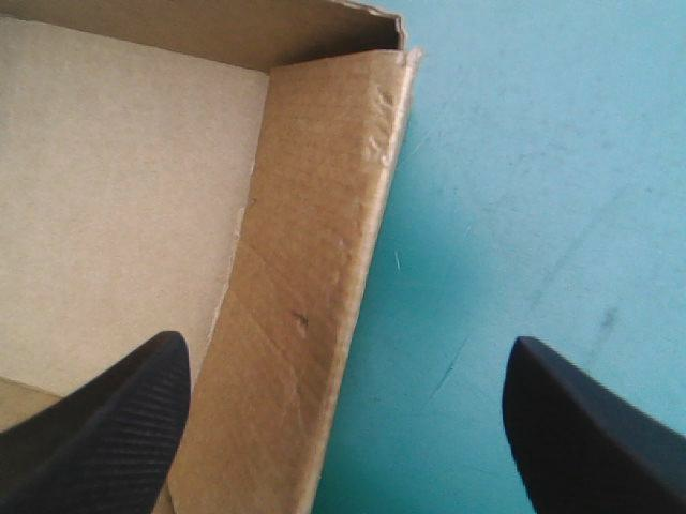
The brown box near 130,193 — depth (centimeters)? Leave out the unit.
25
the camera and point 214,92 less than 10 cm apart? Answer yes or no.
no
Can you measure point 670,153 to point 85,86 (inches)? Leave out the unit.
10
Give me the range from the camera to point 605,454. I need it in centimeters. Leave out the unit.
8
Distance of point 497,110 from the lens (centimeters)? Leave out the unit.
23
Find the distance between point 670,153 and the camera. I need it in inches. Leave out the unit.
9
